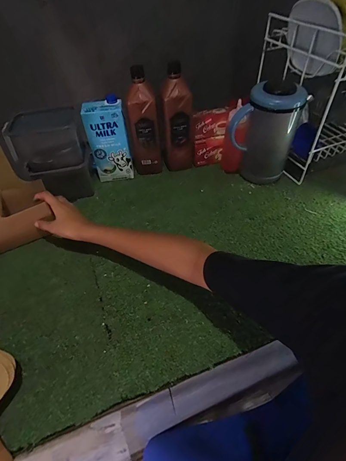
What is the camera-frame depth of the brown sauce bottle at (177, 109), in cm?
70.0
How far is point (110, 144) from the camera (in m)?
0.67
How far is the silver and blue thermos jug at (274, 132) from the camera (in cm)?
67.1
